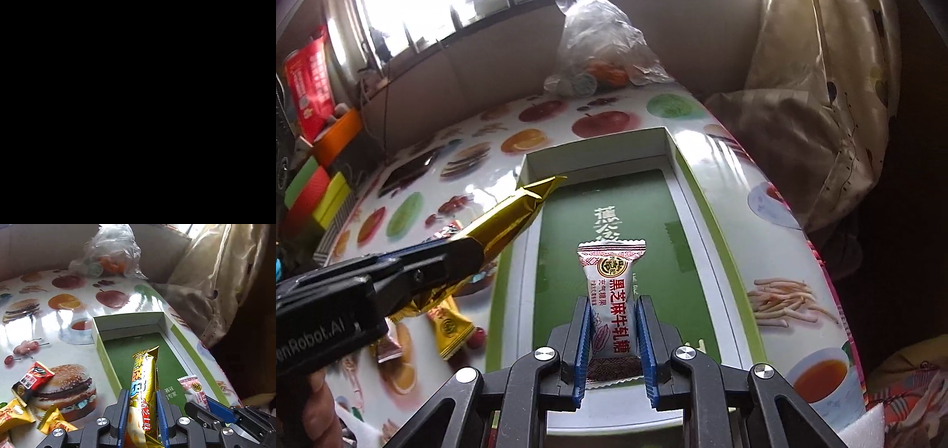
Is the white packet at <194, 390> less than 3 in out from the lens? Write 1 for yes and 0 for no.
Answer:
0
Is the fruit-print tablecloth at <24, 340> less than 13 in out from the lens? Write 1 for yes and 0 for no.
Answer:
1
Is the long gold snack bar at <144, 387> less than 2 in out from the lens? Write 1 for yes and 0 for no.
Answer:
0
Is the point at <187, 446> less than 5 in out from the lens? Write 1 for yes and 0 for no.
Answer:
1
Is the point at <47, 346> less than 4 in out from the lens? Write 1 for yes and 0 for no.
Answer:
0
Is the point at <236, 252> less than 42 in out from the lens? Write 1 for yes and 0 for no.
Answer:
1
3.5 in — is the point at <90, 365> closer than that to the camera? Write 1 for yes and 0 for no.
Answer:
0
